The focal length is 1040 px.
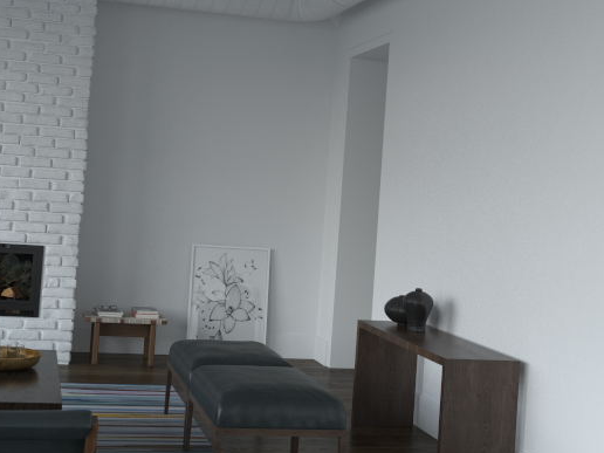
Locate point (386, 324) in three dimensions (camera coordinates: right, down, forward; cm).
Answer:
(49, 56, 603)

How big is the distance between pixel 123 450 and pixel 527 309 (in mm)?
2092

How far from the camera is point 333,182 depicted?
8.39 metres

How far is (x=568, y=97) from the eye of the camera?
472 centimetres

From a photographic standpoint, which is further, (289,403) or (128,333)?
(128,333)

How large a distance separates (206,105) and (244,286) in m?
1.48

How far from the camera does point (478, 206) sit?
562cm

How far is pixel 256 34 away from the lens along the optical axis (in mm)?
8348

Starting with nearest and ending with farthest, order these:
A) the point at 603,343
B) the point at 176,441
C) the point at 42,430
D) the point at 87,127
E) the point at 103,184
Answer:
1. the point at 42,430
2. the point at 603,343
3. the point at 176,441
4. the point at 87,127
5. the point at 103,184

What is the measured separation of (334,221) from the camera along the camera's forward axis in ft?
27.2

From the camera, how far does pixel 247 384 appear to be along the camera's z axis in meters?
4.67

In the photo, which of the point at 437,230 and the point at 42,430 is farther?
the point at 437,230

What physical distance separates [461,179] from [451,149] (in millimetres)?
251

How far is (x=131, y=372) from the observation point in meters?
7.38

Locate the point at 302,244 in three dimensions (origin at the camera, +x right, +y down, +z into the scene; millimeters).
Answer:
(4, 141, 8522)

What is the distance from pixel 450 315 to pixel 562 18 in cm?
189

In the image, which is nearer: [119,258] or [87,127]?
[87,127]

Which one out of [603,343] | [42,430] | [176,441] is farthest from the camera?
[176,441]

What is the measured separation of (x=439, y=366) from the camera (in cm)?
604

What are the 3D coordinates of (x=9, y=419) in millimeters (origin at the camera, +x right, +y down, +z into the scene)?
(-778, 513, 2794)

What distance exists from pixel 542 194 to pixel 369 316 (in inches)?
138

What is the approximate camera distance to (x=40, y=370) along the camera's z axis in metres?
5.01

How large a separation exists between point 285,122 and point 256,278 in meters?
1.28
